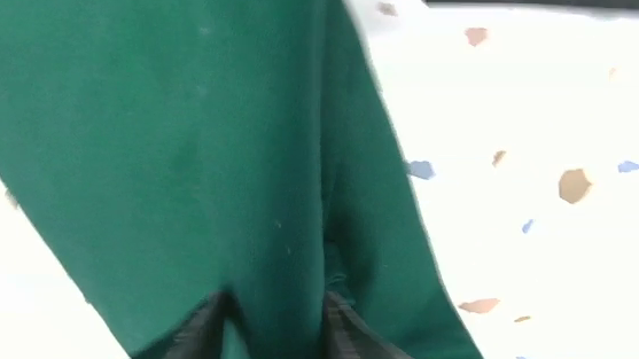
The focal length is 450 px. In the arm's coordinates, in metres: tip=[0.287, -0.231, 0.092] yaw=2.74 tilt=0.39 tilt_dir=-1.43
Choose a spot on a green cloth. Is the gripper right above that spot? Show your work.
Green cloth: pixel (170, 101)
Spot straight below the gripper: (274, 296)
Offset right in the picture ≈ -0.053 m
Offset up in the picture ≈ 0.050 m
Picture right, in the arm's axes = (cos(yaw), sin(yaw)) = (cos(2.74), sin(2.74)) = (-0.920, 0.391)
Picture up, in the arm's axes = (-sin(yaw), cos(yaw)) = (-0.391, -0.920)
Move = offset right × picture right + offset up × picture up = -0.053 × (-0.920, 0.391) + 0.050 × (-0.391, -0.920) = (0.029, -0.067) m
Goal = tip + move = (0.287, -0.231) + (0.029, -0.067) = (0.316, -0.298) m
Distance to move = √(0.029² + (-0.067)²) = 0.073 m
Lined up (within 0.02 m)? 0.073 ≥ 0.02, so no
